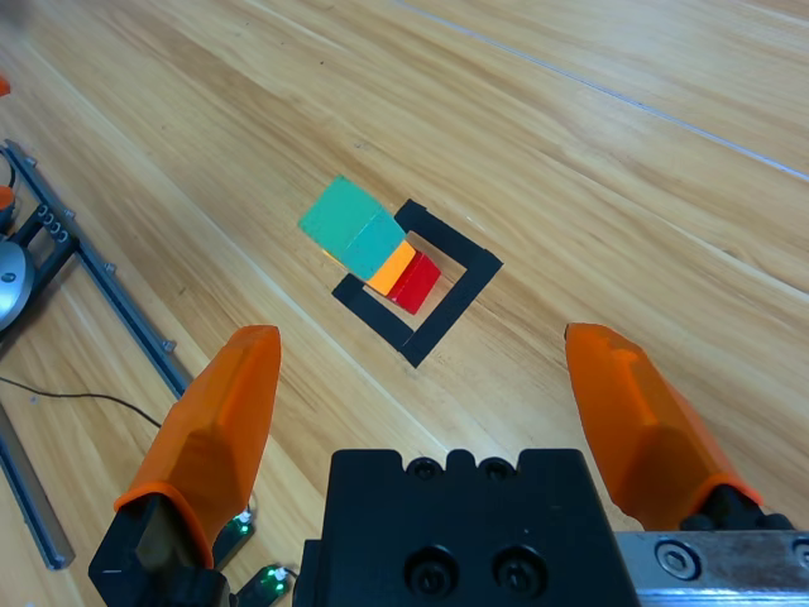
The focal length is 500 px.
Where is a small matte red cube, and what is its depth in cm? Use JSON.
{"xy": [408, 294], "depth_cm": 36.2}
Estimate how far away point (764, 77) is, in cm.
33.8
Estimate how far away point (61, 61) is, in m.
0.69
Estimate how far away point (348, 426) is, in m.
0.38
